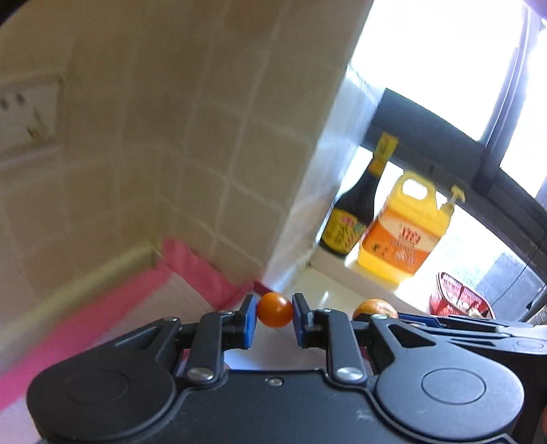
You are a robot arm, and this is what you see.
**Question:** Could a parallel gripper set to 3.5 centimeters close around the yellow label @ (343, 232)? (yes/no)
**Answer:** No.

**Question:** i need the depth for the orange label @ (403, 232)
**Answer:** 44.5 centimeters.

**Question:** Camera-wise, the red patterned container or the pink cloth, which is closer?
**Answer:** The pink cloth.

